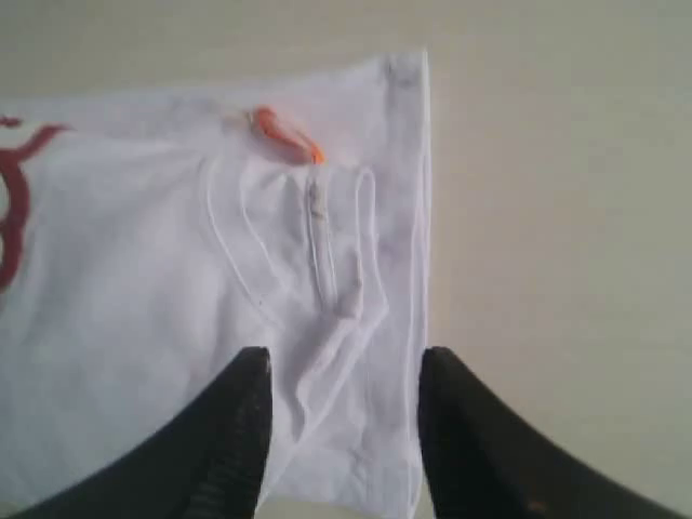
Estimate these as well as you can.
**Question:** I want to know how far the point at (625,484) is from the camera. Measure in inches. Number only.
**Answer:** 9.4

**Question:** Depth reading at the point at (291,89)? Measure in inches. Number only.
**Answer:** 12.3

**Question:** How far would I have to move to get from the tag at (284,131) to the shirt at (141,271) in a straight line? Measure in inches. Number only.
**Answer:** 4.6

**Question:** What depth would a depth sensor at the camera report for the tag at (284,131)? Measure in inches. Number only.
**Answer:** 12.1

**Question:** How long would a straight line from the point at (321,66) to the point at (48,160) be? Measure in inches. Number only.
**Answer:** 7.2

**Question:** Estimate how far from the lens the shirt at (141,271) is. Measure in inches. Number only.
**Answer:** 12.2

**Question:** Find the real distance, not the image one, between the point at (442,107) and the point at (625,484). Measure in inches. Number only.
**Answer:** 7.9

**Question:** Can you tell how far the point at (442,107) is from the camera? Measure in inches. Number only.
**Answer:** 11.5

